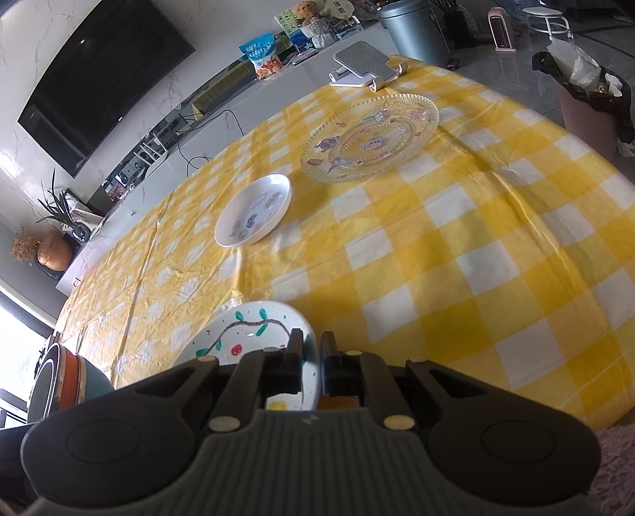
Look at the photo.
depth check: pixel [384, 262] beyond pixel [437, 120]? no
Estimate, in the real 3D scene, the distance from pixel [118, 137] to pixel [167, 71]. 56.0 centimetres
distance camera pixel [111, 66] 106.0 centimetres
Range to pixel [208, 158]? 145.5 centimetres
